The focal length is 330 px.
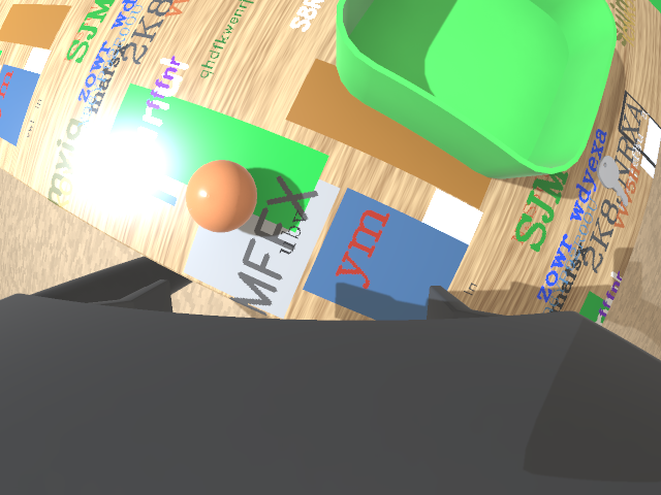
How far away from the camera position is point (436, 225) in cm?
20.7

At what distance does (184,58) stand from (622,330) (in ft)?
4.578

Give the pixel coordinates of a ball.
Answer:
(221,196)

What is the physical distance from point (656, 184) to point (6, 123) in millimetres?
1600

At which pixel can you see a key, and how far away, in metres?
(610, 176), 0.195 metres

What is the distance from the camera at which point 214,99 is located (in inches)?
7.80

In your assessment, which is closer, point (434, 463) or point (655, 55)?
point (434, 463)

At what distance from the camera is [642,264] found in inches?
31.76

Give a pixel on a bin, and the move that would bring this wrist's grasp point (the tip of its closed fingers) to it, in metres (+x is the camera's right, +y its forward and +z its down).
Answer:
[482, 74], offset (0.118, 0.058, -0.144)

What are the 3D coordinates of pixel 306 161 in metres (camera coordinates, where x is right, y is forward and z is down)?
(-0.015, 0.203, -0.054)

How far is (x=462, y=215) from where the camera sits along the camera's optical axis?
206 mm

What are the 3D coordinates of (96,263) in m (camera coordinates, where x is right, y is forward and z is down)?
(-0.717, 0.841, 0.049)

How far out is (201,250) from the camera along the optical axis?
0.213 metres

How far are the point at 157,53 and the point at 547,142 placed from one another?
28.2 cm

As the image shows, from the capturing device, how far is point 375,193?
205 millimetres

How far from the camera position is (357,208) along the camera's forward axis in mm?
207

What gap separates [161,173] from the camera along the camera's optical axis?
0.675ft

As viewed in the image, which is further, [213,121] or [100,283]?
[100,283]

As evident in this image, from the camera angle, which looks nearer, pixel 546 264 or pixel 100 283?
pixel 546 264

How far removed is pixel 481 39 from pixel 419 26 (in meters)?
0.046
